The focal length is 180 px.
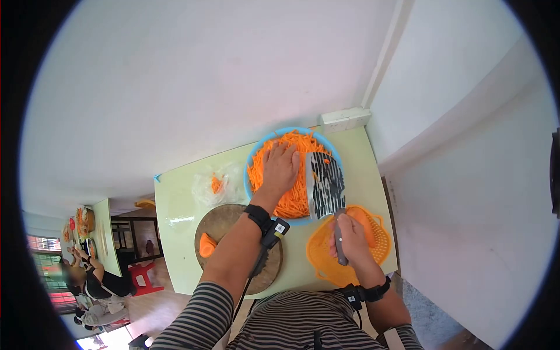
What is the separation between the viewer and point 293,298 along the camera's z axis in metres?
0.35

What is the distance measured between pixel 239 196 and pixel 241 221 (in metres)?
0.26

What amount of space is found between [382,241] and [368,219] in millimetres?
94

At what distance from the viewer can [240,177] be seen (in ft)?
1.96

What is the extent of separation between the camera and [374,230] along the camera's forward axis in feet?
1.64

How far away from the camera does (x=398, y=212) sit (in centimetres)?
95.0

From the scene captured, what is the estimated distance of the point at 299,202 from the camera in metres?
0.47

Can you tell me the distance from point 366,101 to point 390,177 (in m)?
0.71

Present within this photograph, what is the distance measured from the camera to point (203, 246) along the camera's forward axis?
54.8cm

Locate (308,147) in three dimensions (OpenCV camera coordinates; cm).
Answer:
(4.5, -7.0, 49.8)

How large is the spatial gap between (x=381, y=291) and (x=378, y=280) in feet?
0.09

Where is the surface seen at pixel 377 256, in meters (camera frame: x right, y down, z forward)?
(0.265, 0.261, 0.474)

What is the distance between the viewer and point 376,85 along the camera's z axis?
0.41 metres

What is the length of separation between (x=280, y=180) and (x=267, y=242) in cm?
14.1

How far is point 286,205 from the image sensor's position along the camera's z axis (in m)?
0.48

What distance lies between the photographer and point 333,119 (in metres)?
0.55

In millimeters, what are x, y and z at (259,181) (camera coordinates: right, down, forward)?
(-94, 23, 500)

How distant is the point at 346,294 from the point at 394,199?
0.87 meters
